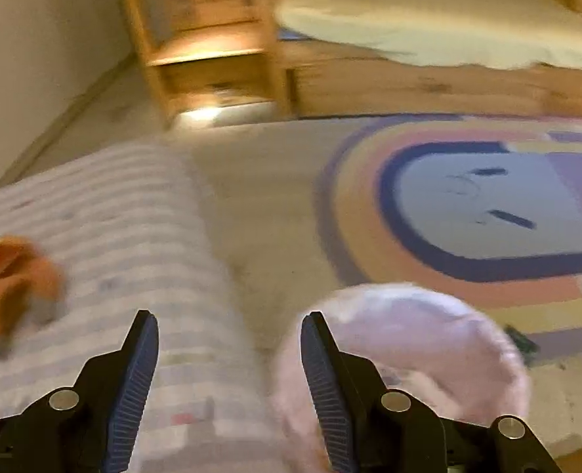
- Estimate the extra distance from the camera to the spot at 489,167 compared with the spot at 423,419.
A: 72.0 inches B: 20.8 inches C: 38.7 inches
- C: 38.7 inches
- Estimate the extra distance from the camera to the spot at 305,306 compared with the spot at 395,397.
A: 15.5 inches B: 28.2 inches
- B: 28.2 inches
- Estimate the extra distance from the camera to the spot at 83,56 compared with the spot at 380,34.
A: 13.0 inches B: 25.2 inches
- B: 25.2 inches
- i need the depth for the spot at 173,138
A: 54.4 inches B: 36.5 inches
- A: 54.4 inches
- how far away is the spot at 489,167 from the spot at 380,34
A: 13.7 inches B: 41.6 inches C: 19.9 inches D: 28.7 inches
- C: 19.9 inches
